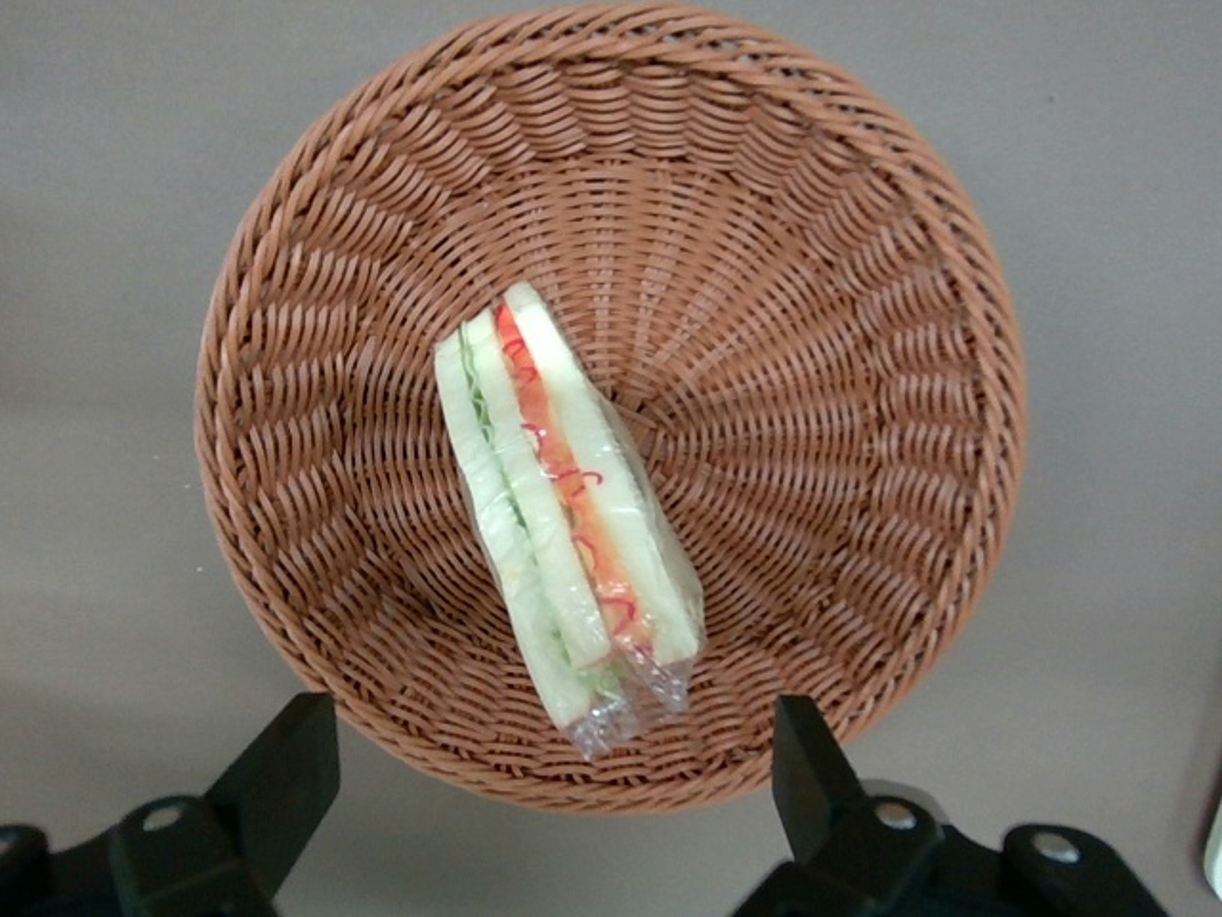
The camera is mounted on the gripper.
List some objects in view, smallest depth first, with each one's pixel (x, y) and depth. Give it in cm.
1. wrapped sandwich: [604, 602], 20.8 cm
2. brown wicker basket: [800, 319], 28.8 cm

